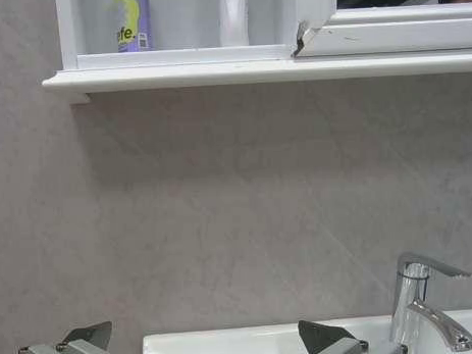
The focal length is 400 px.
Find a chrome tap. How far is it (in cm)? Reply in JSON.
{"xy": [420, 293], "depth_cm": 56.1}
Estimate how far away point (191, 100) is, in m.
0.58
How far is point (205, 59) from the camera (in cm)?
47.9
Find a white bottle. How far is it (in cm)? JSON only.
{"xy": [232, 8], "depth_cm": 49.5}
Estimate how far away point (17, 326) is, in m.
0.64
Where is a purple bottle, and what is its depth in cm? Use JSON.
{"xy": [129, 16], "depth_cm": 49.1}
